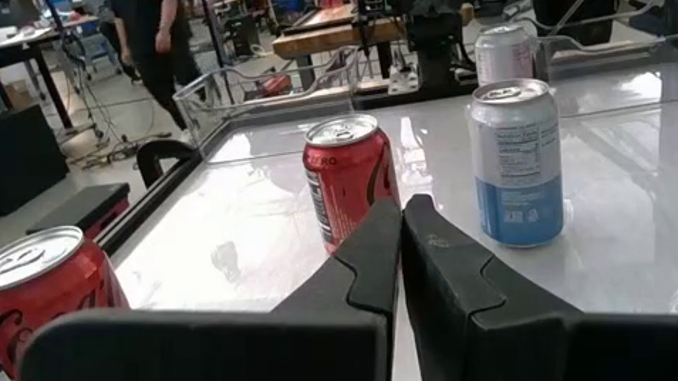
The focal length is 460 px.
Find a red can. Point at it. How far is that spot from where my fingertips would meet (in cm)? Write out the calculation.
Where the fingertips would meet: at (404, 221), depth ≈ 11.0 cm
Red can: at (347, 157), depth ≈ 31.8 cm
Ahead = object depth - fingertip depth = 31.8 - 11.0 = 20.8 cm
Right of the fingertips ≈ -2.0 cm
Down from the fingertips ≈ -0.8 cm
Total distance = sqrt(ahead^2 + right^2 + down^2) = sqrt(20.8^2 + (-2.0)^2 + (-0.8)^2) = 20.9 cm
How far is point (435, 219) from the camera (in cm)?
9.1
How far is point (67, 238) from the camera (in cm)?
26.1
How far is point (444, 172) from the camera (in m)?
0.519
